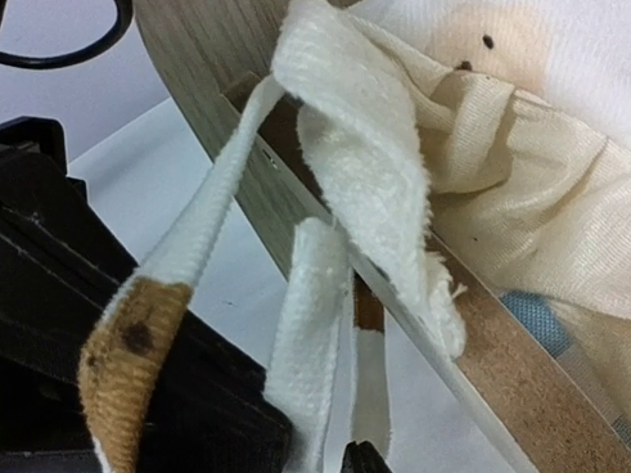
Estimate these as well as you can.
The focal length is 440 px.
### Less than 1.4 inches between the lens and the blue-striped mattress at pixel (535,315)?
No

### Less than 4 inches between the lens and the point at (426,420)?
No

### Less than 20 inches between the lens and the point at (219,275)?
Yes

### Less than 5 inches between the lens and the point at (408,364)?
No

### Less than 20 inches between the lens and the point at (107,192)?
Yes

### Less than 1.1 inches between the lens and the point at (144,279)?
No

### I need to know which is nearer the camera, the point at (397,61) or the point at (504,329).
point at (504,329)

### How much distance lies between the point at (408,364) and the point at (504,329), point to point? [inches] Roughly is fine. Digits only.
5

